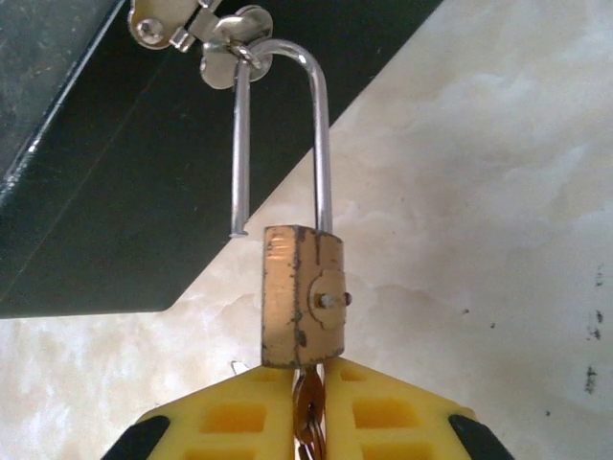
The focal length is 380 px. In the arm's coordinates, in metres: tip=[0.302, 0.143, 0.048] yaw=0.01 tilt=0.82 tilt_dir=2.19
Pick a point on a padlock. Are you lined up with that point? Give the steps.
Padlock: pixel (300, 297)
Spot straight below the gripper: (369, 358)
Gap right in the picture ~ 0.011 m, after correcting for the viewing angle (in raw pixels, the point is left of the landing spot)
Gap up in the picture ~ 0.019 m
Picture right, in the arm's axes = (cos(yaw), sin(yaw)) = (cos(0.01), sin(0.01)) = (1.000, 0.010)
Picture up, in the arm's axes = (-sin(yaw), cos(yaw)) = (-0.010, 1.000)
Move = gap right * picture right + gap up * picture up = 0.011 * (1.000, 0.010) + 0.019 * (-0.010, 1.000) = (0.011, 0.019) m
Goal = tip + move = (0.302, 0.143) + (0.011, 0.019) = (0.313, 0.162) m
Length of the move = sqrt(0.011**2 + 0.019**2) = 0.022 m
Lined up (within 0.02 m)? 0.022 >= 0.02, so no
